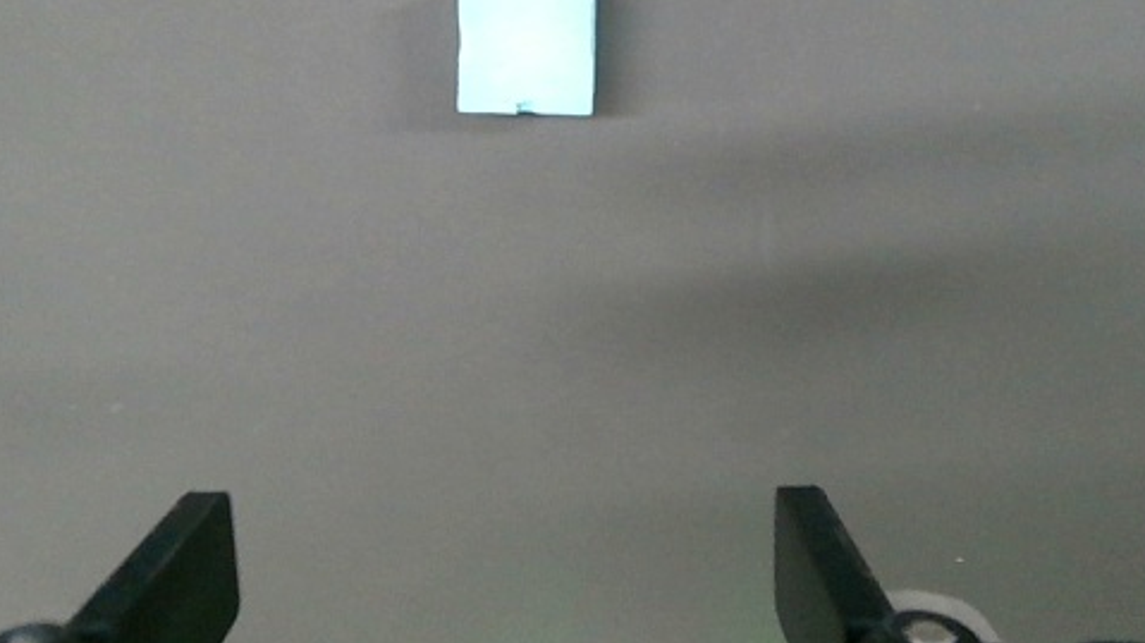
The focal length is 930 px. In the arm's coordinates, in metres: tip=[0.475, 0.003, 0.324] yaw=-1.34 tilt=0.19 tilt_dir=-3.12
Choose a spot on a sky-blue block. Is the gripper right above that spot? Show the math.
Sky-blue block: at (524, 20)
Spot straight below the gripper: (570, 148)
Offset right in the image ≈ -0.016 m
Offset up in the image ≈ 0.071 m
Image right, in the arm's axes = (cos(yaw), sin(yaw)) = (cos(-1.34), sin(-1.34)) = (0.229, -0.973)
Image up, in the arm's axes = (-sin(yaw), cos(yaw)) = (0.973, 0.229)
Move = offset right × image right + offset up × image up = -0.016 × (0.229, -0.973) + 0.071 × (0.973, 0.229) = (0.065, 0.032) m
New position = tip + move = (0.475, 0.003) + (0.065, 0.032) = (0.540, 0.035) m
Distance to move = √(0.065² + 0.032²) = 0.072 m
Lined up (within 0.02 m)? 0.072 ≥ 0.02, so no
